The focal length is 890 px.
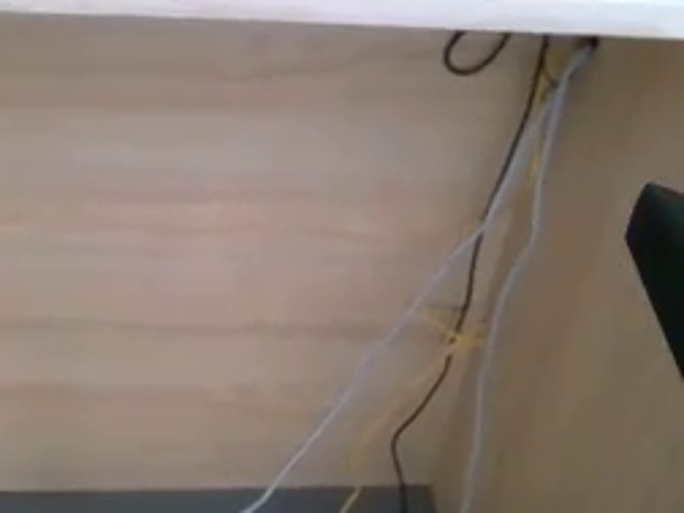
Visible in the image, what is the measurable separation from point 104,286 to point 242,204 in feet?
0.662

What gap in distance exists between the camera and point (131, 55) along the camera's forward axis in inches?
34.56

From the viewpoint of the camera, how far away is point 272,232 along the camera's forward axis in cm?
103.9

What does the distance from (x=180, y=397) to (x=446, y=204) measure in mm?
441

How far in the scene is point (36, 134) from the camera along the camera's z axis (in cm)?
90.9

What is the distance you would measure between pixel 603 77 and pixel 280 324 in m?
0.483

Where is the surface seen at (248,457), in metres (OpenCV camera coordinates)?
(-0.139, 0.293, 1.269)

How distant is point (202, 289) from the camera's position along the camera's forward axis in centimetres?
107.3

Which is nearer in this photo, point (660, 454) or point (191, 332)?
point (660, 454)

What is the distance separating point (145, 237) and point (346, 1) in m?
0.677

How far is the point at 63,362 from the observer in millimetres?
1107

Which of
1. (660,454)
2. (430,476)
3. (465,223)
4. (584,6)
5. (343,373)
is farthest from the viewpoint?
(430,476)

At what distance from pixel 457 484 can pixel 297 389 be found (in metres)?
0.258

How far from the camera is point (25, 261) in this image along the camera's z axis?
1.004 meters

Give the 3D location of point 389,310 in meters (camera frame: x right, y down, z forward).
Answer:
(0.055, 0.071, 1.139)

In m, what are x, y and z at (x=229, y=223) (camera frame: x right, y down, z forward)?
(-0.134, -0.036, 1.021)

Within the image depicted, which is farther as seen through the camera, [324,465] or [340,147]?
[324,465]

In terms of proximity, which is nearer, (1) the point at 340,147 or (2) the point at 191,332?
(1) the point at 340,147

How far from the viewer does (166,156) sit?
0.953 meters

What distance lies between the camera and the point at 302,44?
2.971 feet

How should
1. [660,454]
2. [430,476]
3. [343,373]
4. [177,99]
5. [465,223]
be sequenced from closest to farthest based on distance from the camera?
[660,454]
[177,99]
[465,223]
[343,373]
[430,476]

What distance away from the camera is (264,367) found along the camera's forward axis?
3.828ft

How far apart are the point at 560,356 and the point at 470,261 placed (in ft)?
0.570
